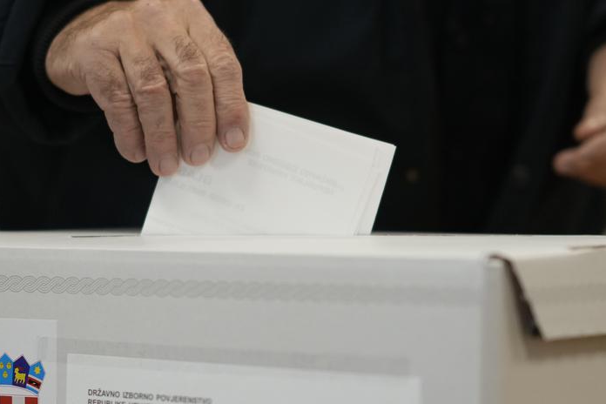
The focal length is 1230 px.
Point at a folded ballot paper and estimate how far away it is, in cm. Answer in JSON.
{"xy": [277, 185], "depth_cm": 73.0}
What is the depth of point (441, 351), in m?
0.578
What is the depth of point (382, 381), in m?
0.585
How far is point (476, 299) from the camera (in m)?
0.575
